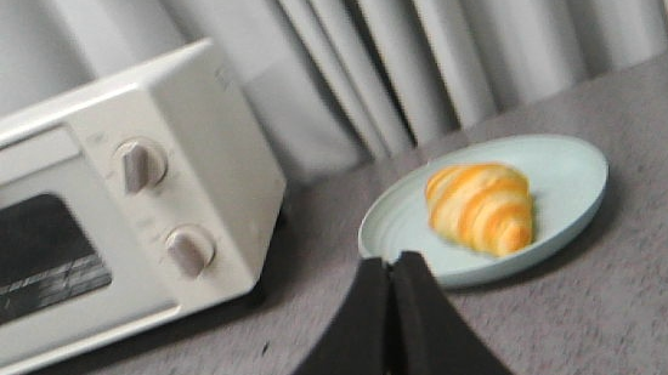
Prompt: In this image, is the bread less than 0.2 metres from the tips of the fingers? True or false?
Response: False

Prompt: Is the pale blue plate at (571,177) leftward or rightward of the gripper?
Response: Right

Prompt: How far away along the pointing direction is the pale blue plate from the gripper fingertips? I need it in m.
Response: Around 0.338 metres

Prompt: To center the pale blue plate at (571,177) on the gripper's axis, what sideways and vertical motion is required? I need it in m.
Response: Right by 0.148 metres, then down by 0.128 metres

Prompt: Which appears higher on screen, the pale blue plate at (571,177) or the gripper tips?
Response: The pale blue plate at (571,177)

